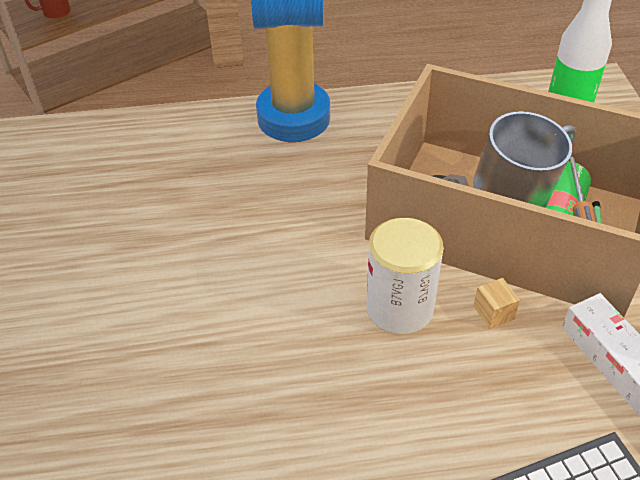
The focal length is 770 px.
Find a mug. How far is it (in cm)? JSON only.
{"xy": [526, 149], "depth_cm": 89.8}
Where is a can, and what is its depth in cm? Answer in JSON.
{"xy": [403, 275], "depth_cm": 75.1}
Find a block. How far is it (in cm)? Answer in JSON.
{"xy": [496, 303], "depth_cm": 81.0}
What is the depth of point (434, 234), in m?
0.776
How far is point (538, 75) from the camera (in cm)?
113.4
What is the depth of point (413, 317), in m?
0.803
